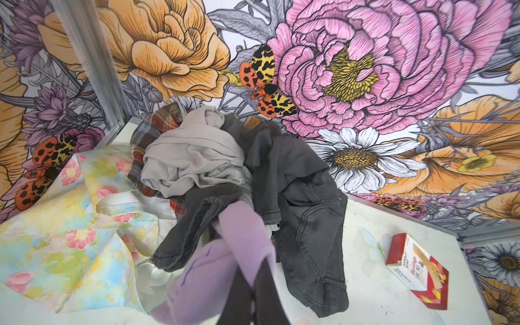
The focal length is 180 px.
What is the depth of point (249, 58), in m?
0.34
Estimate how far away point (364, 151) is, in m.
0.46
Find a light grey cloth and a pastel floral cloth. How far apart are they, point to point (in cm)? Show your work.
Light grey cloth: at (195, 153), depth ≈ 34.3 cm
Pastel floral cloth: at (74, 243), depth ≈ 31.4 cm
Offset in the image plane ≈ 24.7 cm
Depth offset = 34.3 − 31.4 = 2.9 cm
Distance = √(offset in the image plane² + depth offset²) = √(24.7² + 2.9²) = 24.9 cm
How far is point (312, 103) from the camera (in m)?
0.39
